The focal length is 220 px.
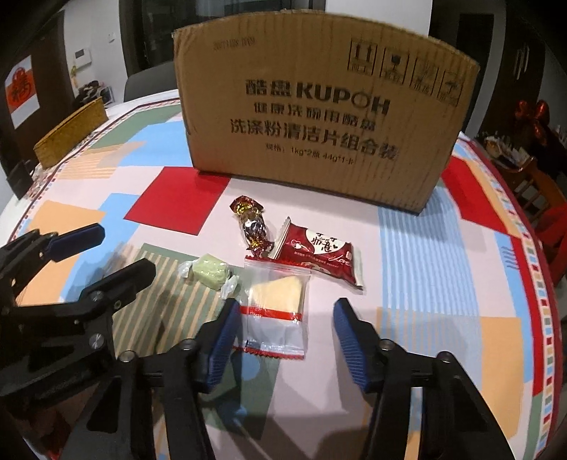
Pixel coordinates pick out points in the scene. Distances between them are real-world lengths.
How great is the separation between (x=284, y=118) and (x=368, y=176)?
0.080m

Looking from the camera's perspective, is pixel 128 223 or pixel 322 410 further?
pixel 128 223

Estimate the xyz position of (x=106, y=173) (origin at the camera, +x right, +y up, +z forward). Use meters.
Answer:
(-0.264, 0.102, 0.225)

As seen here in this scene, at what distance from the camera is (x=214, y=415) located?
3.49 inches

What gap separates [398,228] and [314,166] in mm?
89

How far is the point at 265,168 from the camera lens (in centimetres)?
18.3

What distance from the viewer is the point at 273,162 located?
6.91 inches

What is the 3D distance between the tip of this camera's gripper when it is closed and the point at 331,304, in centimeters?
2.7

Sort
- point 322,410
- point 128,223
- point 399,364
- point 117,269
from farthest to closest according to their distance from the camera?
point 128,223 → point 117,269 → point 322,410 → point 399,364

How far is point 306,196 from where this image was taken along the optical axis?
0.620ft

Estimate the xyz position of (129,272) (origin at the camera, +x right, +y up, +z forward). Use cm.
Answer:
(-8.6, -1.6, 9.6)

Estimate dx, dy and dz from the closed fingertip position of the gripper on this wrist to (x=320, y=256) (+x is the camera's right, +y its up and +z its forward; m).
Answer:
(0.020, 0.029, 0.004)

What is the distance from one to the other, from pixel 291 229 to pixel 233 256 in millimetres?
46

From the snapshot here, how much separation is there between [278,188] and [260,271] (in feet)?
0.301

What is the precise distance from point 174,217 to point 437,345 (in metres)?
0.230

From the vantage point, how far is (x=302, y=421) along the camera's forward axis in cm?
8.9

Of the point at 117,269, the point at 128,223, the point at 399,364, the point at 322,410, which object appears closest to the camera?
the point at 399,364

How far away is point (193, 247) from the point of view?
15.5cm

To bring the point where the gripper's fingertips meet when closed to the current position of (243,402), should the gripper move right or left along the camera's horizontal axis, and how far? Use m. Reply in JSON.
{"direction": "left", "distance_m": 0.025}

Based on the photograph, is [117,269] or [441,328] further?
[117,269]

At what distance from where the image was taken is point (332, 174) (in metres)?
0.171

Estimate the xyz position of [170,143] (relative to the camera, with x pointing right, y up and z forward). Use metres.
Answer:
(-0.168, 0.145, 0.259)

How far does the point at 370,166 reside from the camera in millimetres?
154

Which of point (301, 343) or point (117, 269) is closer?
point (301, 343)

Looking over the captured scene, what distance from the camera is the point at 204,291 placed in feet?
0.443

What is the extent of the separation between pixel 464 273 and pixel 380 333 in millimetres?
105

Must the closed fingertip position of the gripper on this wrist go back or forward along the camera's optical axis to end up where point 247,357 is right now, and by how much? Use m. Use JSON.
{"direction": "back", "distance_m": 0.018}
